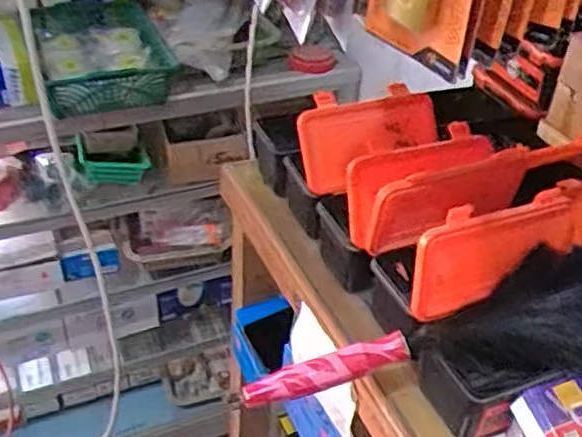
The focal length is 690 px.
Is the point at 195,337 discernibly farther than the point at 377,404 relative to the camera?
Yes

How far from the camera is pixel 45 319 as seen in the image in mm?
1462

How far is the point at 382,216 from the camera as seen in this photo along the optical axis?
0.550 m

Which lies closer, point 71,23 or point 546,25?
point 546,25

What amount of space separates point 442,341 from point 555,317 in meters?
0.081

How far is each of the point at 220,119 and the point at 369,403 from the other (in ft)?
2.965

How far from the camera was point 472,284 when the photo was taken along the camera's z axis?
522mm

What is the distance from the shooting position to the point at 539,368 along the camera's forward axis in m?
0.500

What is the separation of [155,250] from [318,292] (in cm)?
87.0

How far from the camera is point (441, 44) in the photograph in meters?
0.335

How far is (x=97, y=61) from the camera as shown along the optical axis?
1.149 meters

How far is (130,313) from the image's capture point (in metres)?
1.549

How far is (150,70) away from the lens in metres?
1.097

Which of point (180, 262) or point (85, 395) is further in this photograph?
point (85, 395)

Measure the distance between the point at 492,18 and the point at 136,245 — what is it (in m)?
1.247

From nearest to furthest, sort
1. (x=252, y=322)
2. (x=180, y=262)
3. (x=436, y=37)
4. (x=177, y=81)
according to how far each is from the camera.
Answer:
(x=436, y=37), (x=252, y=322), (x=177, y=81), (x=180, y=262)

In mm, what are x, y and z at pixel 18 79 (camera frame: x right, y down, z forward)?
(-434, -221, 1101)

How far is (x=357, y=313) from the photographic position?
0.624 metres

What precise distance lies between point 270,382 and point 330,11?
252mm

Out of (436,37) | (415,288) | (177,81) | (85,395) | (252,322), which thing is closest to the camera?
(436,37)

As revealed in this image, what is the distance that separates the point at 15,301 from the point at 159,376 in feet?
1.588

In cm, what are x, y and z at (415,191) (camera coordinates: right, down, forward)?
(9.8, -2.1, 54.0)

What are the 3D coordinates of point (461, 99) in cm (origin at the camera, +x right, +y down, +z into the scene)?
(20.4, -14.2, 82.4)
